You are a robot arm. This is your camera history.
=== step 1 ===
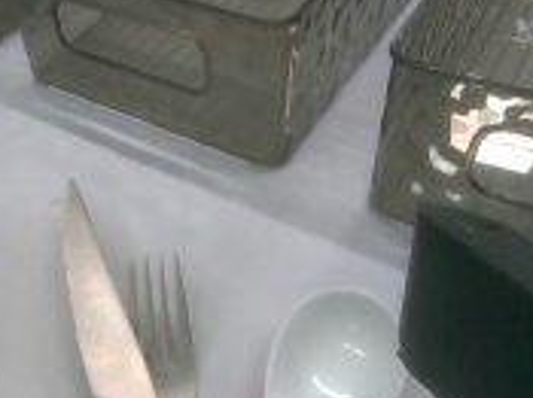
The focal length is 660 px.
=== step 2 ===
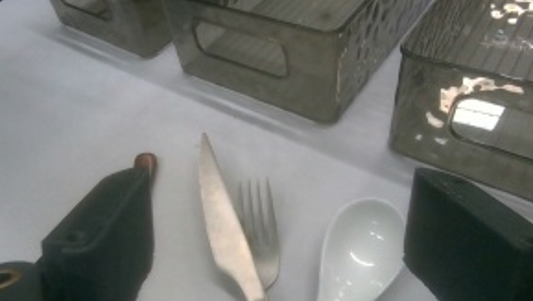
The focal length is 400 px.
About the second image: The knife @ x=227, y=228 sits 22.5 centimetres from the camera.
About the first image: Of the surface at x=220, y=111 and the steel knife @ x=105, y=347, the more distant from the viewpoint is the surface at x=220, y=111.
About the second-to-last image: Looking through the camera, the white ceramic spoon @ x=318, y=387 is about 21.9 centimetres away.
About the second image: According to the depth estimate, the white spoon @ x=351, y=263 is 20.8 centimetres from the camera.
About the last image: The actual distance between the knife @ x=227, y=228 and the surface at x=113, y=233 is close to 15.7 centimetres.
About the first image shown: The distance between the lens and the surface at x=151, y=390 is 21.4 centimetres.
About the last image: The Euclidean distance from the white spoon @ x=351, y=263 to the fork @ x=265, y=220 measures 5.9 centimetres.
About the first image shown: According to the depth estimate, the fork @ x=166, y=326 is 24.4 centimetres from the camera.
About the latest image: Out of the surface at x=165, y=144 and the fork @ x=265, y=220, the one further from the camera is the surface at x=165, y=144.
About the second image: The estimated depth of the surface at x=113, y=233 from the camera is 7.1 centimetres.
